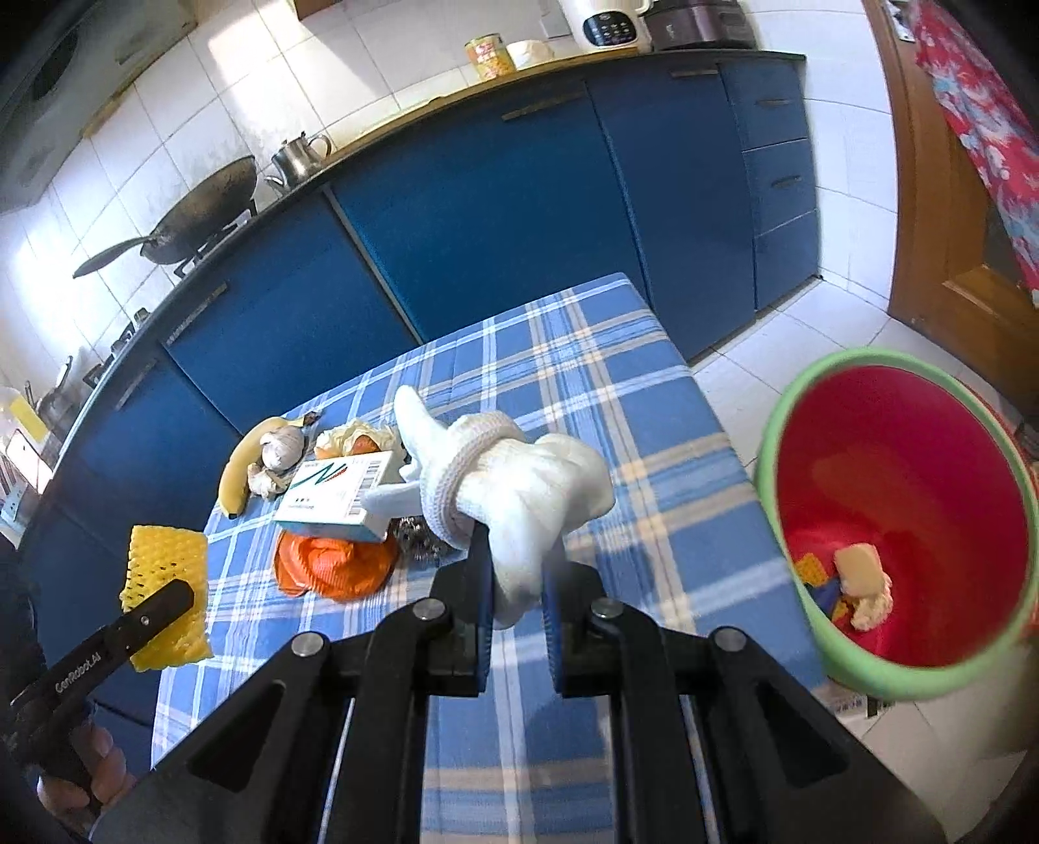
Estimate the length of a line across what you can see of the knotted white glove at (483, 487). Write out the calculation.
True span ≈ 5.0 cm
Endpoints: (429, 524), (563, 435)
Span in the image = √((563 − 429)² + (524 − 435)²) = 161 px
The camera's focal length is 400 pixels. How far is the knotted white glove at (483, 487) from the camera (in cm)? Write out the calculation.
Depth = focal length × true span ÷ span in the image = 400 × 5.0 ÷ 161 = 12.4 cm
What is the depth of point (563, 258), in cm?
67.7
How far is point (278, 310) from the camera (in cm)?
53.4
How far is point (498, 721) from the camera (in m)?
0.153
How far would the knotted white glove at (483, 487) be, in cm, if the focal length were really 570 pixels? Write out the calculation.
Depth = focal length × true span ÷ span in the image = 570 × 5.0 ÷ 161 = 17.7 cm
